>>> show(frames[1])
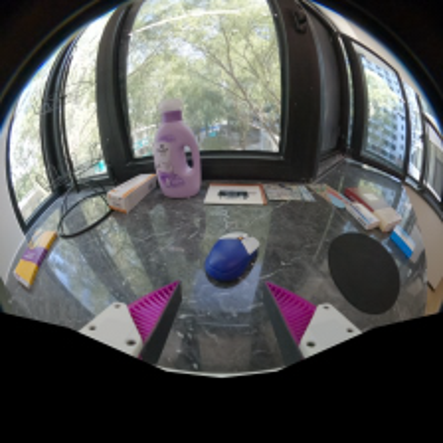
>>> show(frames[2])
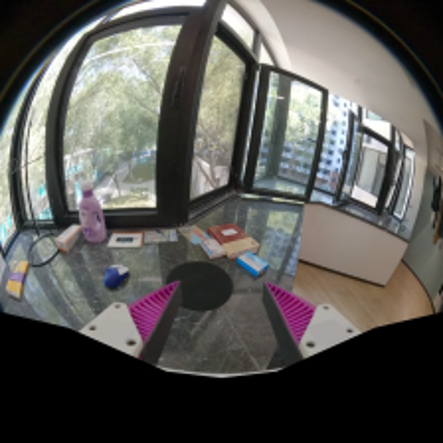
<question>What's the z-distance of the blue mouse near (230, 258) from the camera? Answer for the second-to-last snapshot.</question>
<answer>9.9 in.</answer>
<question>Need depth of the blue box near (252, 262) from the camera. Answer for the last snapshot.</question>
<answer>25.0 in.</answer>
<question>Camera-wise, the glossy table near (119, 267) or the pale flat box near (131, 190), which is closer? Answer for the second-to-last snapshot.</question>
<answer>The glossy table.</answer>
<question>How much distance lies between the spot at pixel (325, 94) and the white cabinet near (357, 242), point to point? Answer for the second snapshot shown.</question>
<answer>68.8 in.</answer>
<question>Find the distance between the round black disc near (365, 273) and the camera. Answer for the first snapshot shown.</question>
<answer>9.1 in.</answer>
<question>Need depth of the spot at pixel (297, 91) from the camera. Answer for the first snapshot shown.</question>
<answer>13.3 in.</answer>
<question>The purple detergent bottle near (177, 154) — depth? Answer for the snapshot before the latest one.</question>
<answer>16.0 in.</answer>
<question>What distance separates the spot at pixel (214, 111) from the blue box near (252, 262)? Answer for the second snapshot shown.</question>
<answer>32.6 in.</answer>
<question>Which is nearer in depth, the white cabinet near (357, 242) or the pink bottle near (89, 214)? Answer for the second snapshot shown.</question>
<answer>The pink bottle.</answer>
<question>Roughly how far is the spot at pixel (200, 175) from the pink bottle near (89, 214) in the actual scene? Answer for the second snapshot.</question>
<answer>25.2 in.</answer>
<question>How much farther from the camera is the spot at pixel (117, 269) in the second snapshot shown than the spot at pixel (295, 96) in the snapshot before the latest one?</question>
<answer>5.0 in.</answer>
